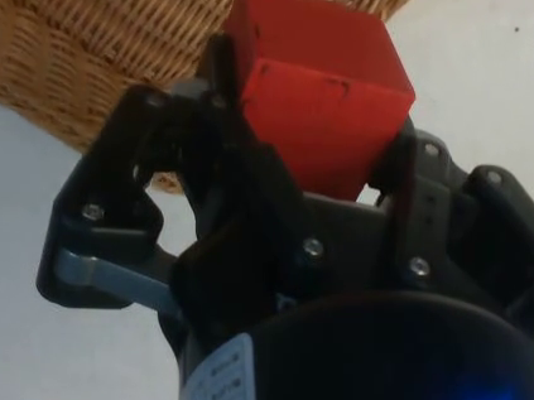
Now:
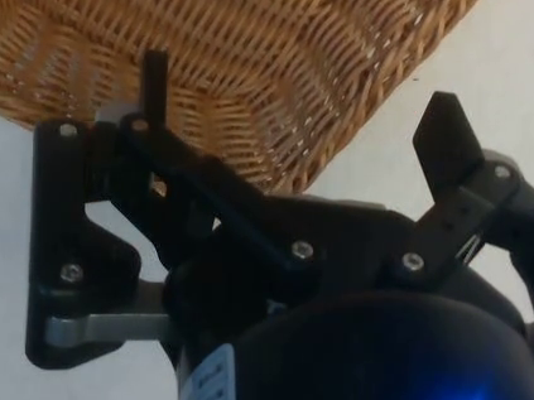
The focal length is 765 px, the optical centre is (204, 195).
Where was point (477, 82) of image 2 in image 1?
hidden
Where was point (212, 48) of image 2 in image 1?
[160, 42]
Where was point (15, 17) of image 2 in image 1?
out of view
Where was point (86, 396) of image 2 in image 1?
out of view
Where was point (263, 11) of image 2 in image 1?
[208, 12]
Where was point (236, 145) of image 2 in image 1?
hidden
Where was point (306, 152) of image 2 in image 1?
hidden
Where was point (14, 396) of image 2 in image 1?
out of view
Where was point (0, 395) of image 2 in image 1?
out of view
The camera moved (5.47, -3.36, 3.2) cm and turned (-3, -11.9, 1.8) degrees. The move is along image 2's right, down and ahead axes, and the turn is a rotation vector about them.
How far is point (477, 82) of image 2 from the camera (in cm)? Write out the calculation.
Match in image 1: hidden, so can't triangulate
Depth ~ 40.6 cm
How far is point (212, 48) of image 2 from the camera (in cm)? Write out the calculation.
Match in image 1: (160, 42)
Lens distortion: small
With the camera's turn undone = (160, 42) rotated by (3, 11.9, -1.8) degrees = (315, -3)
Parallax in x = 315 - 212 = 103 px
Pixels from centre = 315 - 204 = 111 px
Depth = (focal length * move right - pixels from centre * move ahead) / parallax = (765 * 5.47 - 111 * 3.2) / 103 = (4184.55 - 355.2) / 103 = 3829.35 / 103 = 37.2 cm
